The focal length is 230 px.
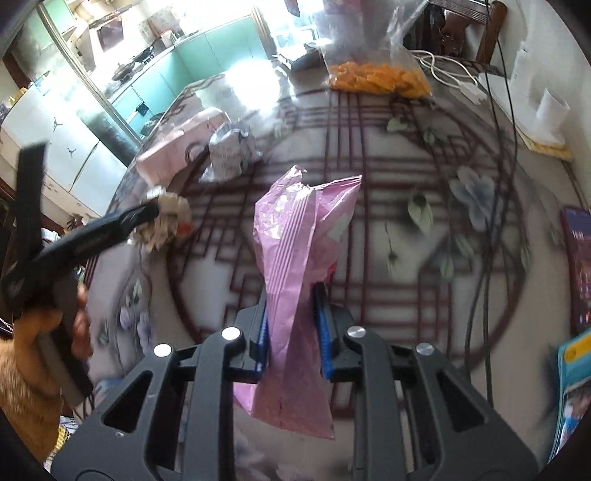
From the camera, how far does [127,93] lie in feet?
4.306

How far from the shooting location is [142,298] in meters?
0.227

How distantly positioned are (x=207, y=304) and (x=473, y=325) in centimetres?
24.5

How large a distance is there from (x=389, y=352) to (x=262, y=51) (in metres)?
2.674

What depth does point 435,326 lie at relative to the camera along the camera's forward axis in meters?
0.145

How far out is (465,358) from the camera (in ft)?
0.405

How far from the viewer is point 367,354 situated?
0.064 metres

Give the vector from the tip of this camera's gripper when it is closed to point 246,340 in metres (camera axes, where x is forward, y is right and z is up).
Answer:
(-0.053, -0.019, -0.003)

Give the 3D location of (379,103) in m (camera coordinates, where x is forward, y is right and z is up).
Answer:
(0.275, 0.123, 0.185)

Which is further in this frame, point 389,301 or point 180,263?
point 180,263

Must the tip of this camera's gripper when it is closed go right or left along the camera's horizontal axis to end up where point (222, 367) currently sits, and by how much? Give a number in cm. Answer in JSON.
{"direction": "left", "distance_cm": 2.3}

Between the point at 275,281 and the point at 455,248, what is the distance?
16.8cm

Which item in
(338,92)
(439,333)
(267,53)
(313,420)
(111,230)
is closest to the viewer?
(313,420)

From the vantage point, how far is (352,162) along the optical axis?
23.7cm

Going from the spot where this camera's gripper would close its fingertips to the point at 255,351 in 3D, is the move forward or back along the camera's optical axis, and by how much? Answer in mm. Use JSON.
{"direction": "back", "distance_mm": 58}

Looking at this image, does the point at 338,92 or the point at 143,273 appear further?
the point at 338,92

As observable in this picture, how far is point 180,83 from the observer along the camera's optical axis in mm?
1952

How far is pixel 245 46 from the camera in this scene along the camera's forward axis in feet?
5.808

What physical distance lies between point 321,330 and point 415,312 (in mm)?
116

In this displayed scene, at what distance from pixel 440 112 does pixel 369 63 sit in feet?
0.421

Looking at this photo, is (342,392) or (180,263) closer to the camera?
(342,392)

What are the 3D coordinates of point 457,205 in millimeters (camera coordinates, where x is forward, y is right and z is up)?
(183, 162, 26)

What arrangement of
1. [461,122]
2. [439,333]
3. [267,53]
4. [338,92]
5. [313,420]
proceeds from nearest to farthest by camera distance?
[313,420], [439,333], [461,122], [338,92], [267,53]

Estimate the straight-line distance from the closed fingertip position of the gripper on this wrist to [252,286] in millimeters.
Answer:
83

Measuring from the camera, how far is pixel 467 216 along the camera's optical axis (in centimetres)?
17.5

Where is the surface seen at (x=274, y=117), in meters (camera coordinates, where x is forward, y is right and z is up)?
(0.312, -0.029, 0.173)

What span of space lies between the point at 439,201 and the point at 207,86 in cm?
57.4
